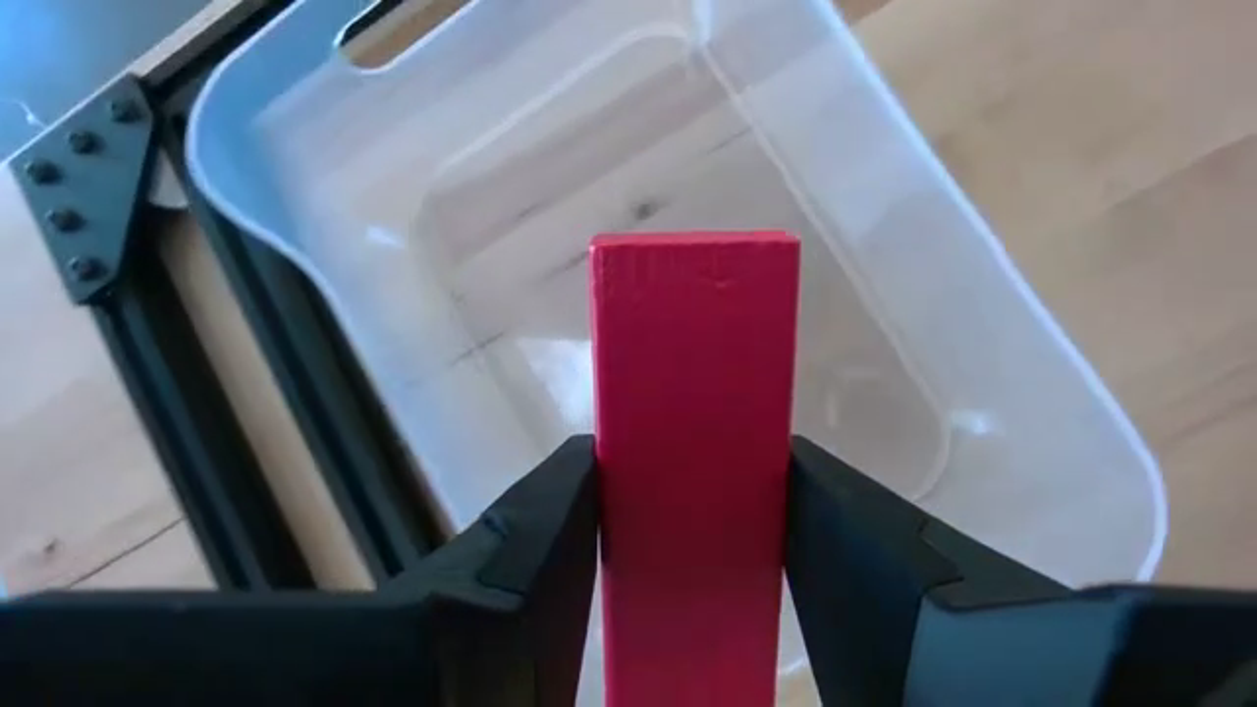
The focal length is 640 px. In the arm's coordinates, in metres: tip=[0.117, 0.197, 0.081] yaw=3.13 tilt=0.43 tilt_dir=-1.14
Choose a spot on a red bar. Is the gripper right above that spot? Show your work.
Red bar: pixel (698, 421)
Spot straight below the gripper: (691, 470)
Offset right in the picture ≈ 0.003 m
Offset up in the picture ≈ 0.010 m
Picture right, in the arm's axes = (cos(yaw), sin(yaw)) = (cos(3.13), sin(3.13)) = (-1.000, 0.012)
Picture up, in the arm's axes = (-sin(yaw), cos(yaw)) = (-0.012, -1.000)
Move = offset right · picture right + offset up · picture up = 0.003 · (-1.000, 0.012) + 0.010 · (-0.012, -1.000) = (-0.003, -0.010) m
New position = tip + move = (0.117, 0.197) + (-0.003, -0.010) = (0.114, 0.187) m
Length of the move = √((-0.003)² + (-0.010)²) = 0.010 m
Lined up (within 0.02 m)? 0.010 < 0.02, so yes
